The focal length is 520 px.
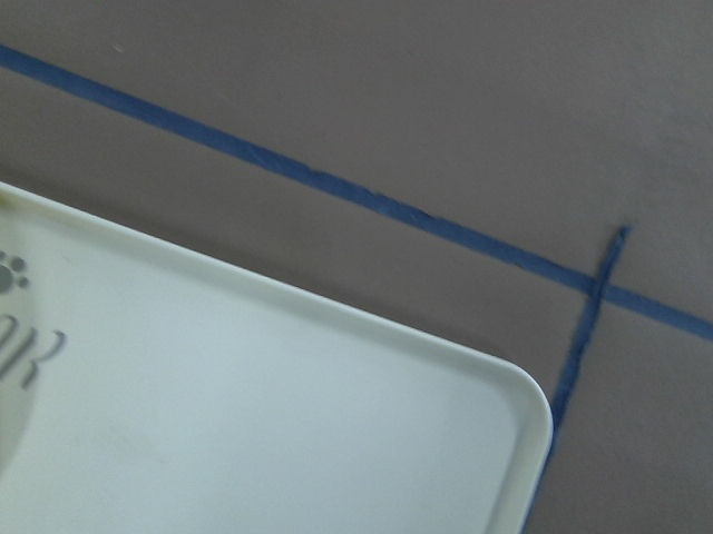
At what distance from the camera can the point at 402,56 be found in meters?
0.268

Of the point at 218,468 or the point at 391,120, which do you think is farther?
the point at 391,120

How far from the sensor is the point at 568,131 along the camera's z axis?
279 mm

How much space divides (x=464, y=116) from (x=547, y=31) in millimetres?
69

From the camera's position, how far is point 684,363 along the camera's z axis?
0.927 feet

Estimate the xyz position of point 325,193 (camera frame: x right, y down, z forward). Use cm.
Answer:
(-1.6, -3.8, 25.9)

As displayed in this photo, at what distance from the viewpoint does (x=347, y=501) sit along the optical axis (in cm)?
25.0

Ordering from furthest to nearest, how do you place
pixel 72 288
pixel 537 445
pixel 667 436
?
pixel 667 436 → pixel 537 445 → pixel 72 288

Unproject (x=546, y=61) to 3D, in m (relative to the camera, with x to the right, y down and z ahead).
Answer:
(0.102, -0.113, 0.279)

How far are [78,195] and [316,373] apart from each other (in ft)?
0.458

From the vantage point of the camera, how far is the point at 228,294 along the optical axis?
0.247 m

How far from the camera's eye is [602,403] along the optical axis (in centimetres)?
27.4

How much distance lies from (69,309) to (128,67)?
0.388 feet

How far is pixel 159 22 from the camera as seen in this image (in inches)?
9.90

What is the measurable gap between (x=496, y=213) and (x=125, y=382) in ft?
0.655

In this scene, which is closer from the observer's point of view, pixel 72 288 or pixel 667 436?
pixel 72 288

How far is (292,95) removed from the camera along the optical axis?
0.849ft

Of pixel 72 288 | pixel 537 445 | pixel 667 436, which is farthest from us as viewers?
pixel 667 436

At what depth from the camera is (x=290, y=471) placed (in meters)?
0.247

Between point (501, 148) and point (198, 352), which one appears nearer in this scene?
point (198, 352)

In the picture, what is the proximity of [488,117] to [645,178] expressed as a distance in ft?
0.312

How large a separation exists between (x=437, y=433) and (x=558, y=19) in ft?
0.756

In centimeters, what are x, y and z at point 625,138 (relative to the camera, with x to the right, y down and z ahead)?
(14.7, -7.2, 28.4)
